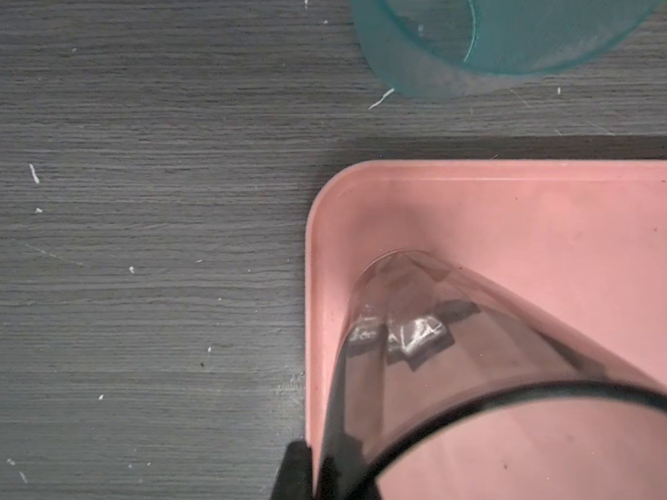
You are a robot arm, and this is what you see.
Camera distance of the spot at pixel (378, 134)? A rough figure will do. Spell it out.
twenty-one centimetres
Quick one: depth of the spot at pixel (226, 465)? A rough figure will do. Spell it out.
twenty-five centimetres
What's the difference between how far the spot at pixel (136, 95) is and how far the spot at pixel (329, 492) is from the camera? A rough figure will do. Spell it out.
thirteen centimetres
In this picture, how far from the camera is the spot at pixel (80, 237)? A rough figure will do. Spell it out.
twenty-two centimetres
